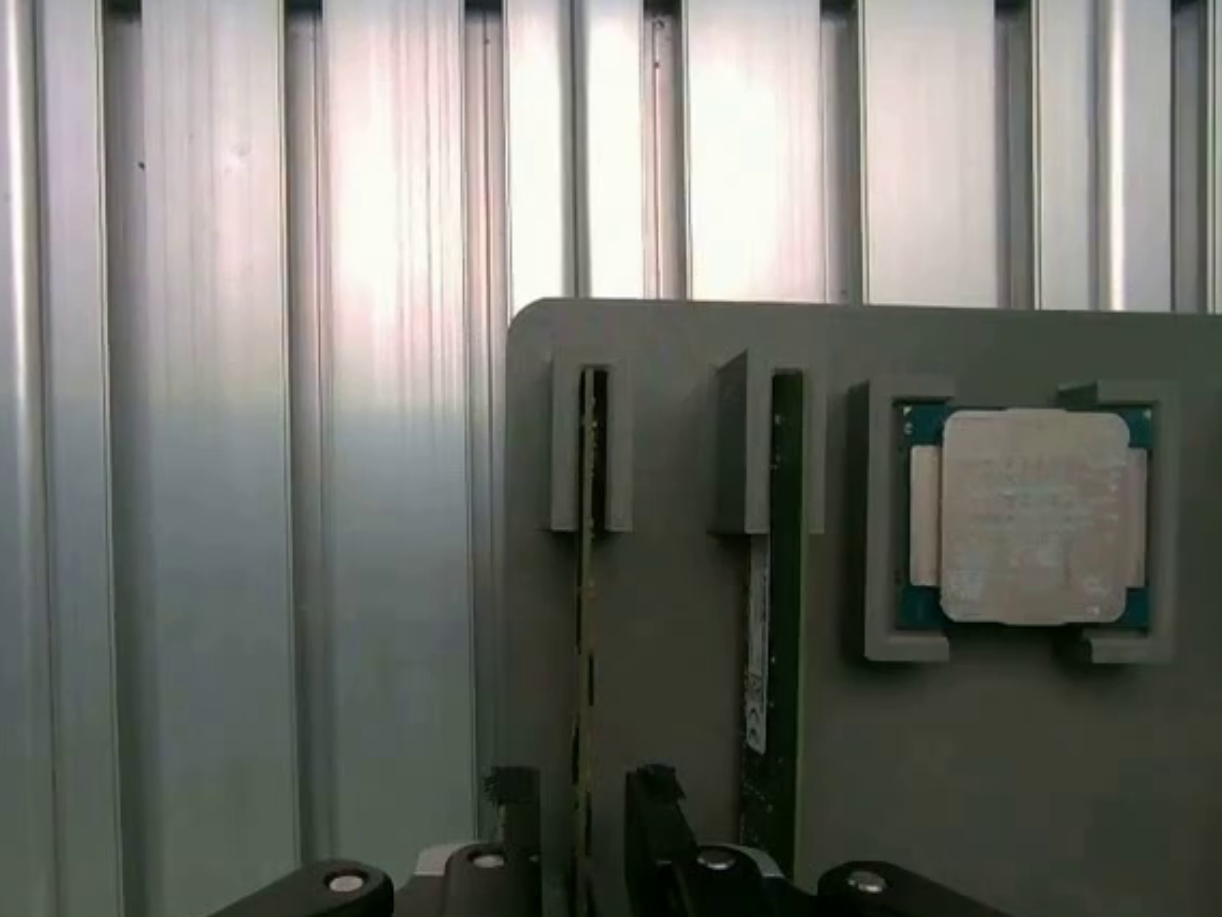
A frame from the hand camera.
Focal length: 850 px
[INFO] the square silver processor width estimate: 39 mm
